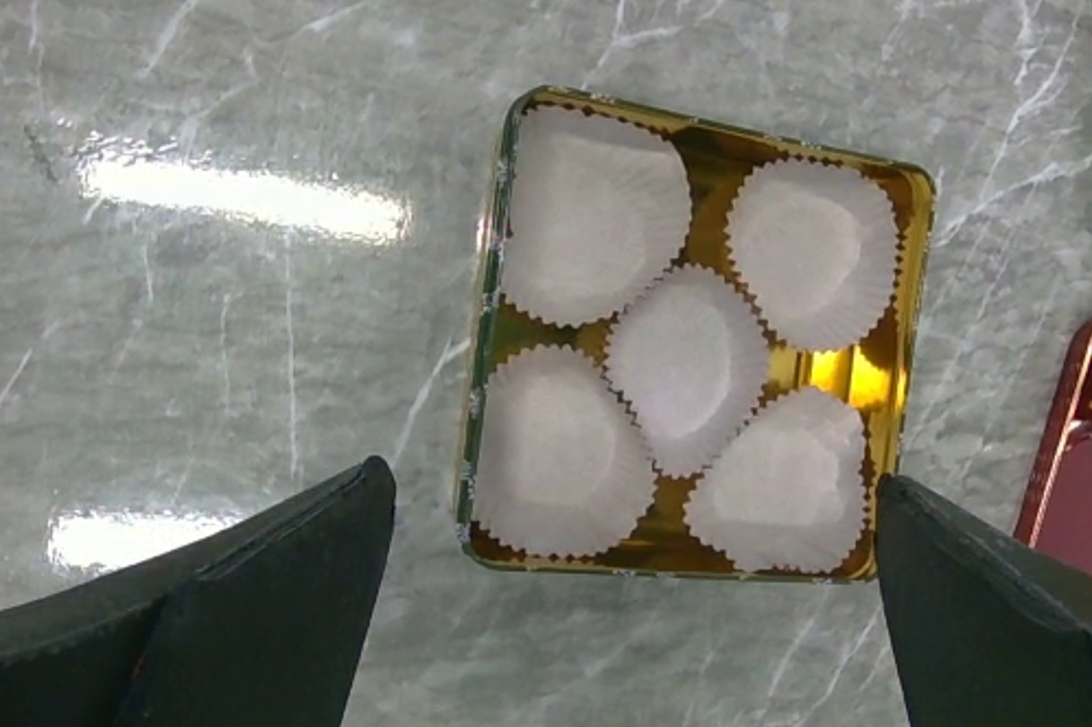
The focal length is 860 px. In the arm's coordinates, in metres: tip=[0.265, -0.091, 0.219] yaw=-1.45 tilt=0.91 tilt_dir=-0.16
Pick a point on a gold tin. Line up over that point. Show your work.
Gold tin: pixel (869, 375)
Spot straight below the gripper: (486, 419)
Error right in the image ≈ 0.158 m
Error up in the image ≈ 0.019 m
Image right, in the arm's axes = (cos(yaw), sin(yaw)) = (cos(-1.45), sin(-1.45)) = (0.121, -0.993)
Image up, in the arm's axes = (-sin(yaw), cos(yaw)) = (0.993, 0.121)
Move = error right · image right + error up · image up = 0.158 · (0.121, -0.993) + 0.019 · (0.993, 0.121) = (0.038, -0.155) m
Target = tip + move = (0.265, -0.091) + (0.038, -0.155) = (0.303, -0.246) m
Distance to move = √(0.038² + (-0.155)²) = 0.160 m
Already lined up (within 0.02 m)? 0.160 ≥ 0.02, so no
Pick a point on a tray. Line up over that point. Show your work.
Tray: pixel (1077, 463)
Spot straight below the gripper: (486, 419)
Error right in the image ≈ 0.299 m
Error up in the image ≈ -0.024 m
Image right, in the arm's axes = (cos(yaw), sin(yaw)) = (cos(-1.45), sin(-1.45)) = (0.121, -0.993)
Image up, in the arm's axes = (-sin(yaw), cos(yaw)) = (0.993, 0.121)
Move = error right · image right + error up · image up = 0.299 · (0.121, -0.993) + (-0.024) · (0.993, 0.121) = (0.012, -0.300) m
Target = tip + move = (0.265, -0.091) + (0.012, -0.300) = (0.277, -0.391) m
Distance to move = √(0.012² + (-0.300)²) = 0.300 m
Already lined up (within 0.02 m)? 0.300 ≥ 0.02, so no
